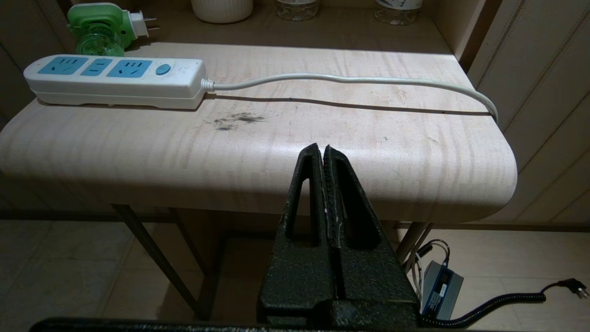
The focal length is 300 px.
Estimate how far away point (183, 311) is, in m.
1.00
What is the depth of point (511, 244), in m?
1.12
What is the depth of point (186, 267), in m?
1.09
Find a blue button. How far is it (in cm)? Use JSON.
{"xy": [162, 69], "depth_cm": 29.6}
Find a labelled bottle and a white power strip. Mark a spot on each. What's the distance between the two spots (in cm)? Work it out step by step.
Labelled bottle: pixel (402, 15), depth ~ 44.6 cm
White power strip: pixel (70, 80), depth ~ 29.3 cm
Offset in the image plane ~ 41.1 cm
Depth offset = 44.6 - 29.3 = 15.3 cm
Total distance = sqrt(offset in the image plane**2 + depth offset**2) = sqrt(41.1**2 + 15.3**2) = 43.9 cm
